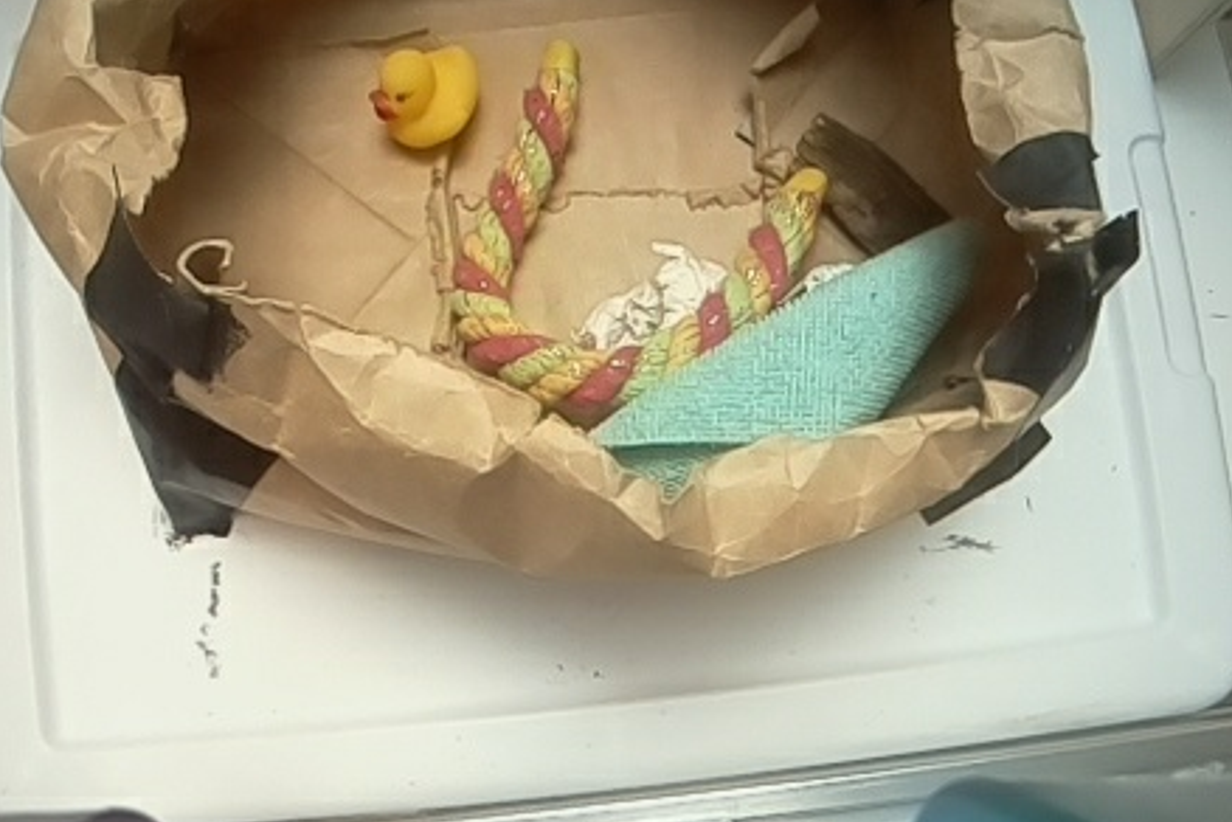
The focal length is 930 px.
Estimate the small yellow rubber duck near (428, 97)'s real width, not how big it looks in the image. Answer in a sentence. -> The breadth of the small yellow rubber duck near (428, 97) is about 3.5 centimetres.
Taking depth into account, what's the distance between the teal cloth near (822, 364) and the small yellow rubber duck near (428, 97)? Answer in a sentence. -> In the real scene, the teal cloth near (822, 364) and the small yellow rubber duck near (428, 97) are separated by 15.9 centimetres, point to point.
How far away from the viewer does the small yellow rubber duck near (428, 97) sit? Answer in a sentence. -> The small yellow rubber duck near (428, 97) sits 30.5 centimetres from the camera.
